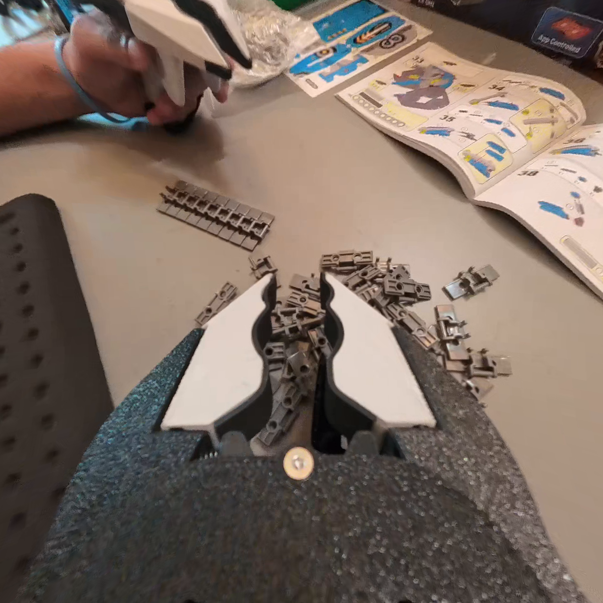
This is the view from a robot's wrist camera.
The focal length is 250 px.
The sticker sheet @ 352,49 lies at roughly 29.7 centimeters from the camera.
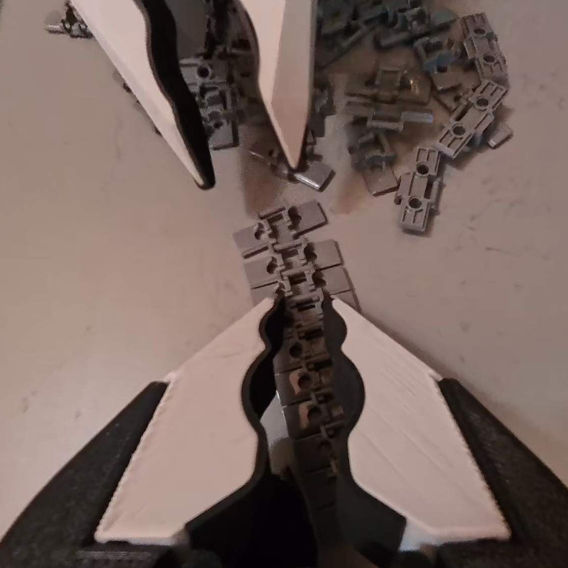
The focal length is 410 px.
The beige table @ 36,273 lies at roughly 18.6 centimeters from the camera.
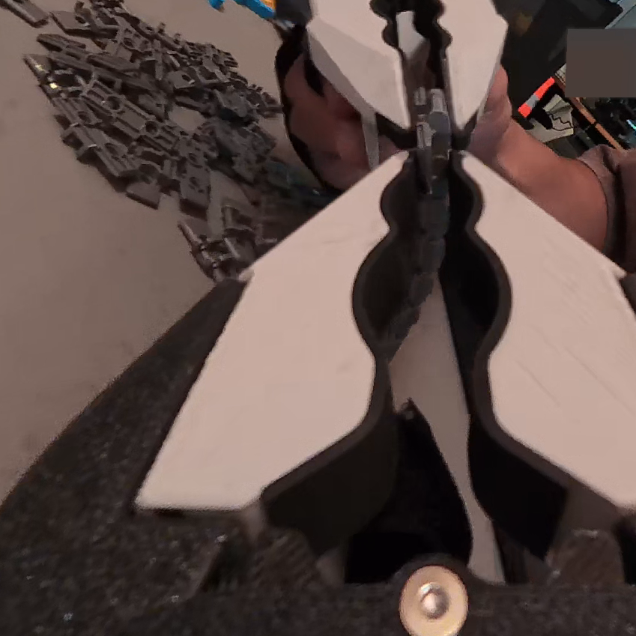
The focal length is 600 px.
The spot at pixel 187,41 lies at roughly 32.7 centimeters from the camera.
